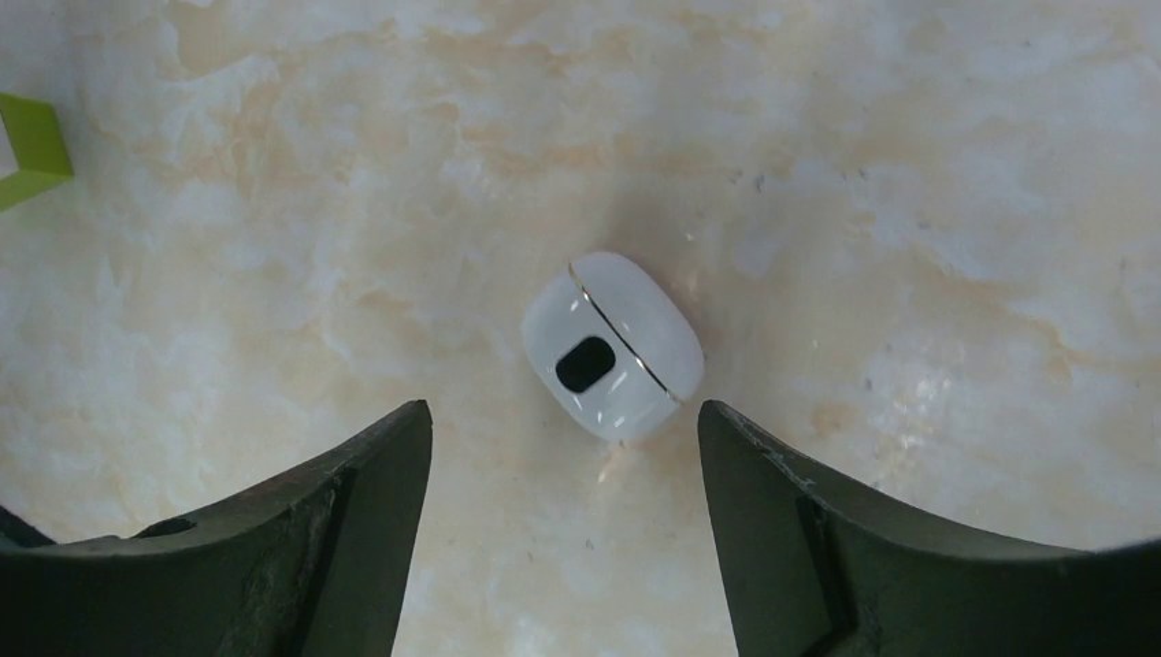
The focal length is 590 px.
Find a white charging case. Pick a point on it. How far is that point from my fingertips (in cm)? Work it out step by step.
Where the fingertips would meet: at (565, 414), depth: about 14.9 cm
White charging case: at (611, 341), depth: about 16.7 cm
Forward = object depth - fingertip depth = 16.7 - 14.9 = 1.8 cm
Right of the fingertips: about 1.3 cm
Down from the fingertips: about -1.8 cm
Distance = sqrt(forward^2 + right^2 + down^2) = sqrt(1.8^2 + 1.3^2 + (-1.8)^2) = 2.9 cm
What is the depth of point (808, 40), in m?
0.166
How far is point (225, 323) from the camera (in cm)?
23.5
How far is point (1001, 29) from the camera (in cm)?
15.3
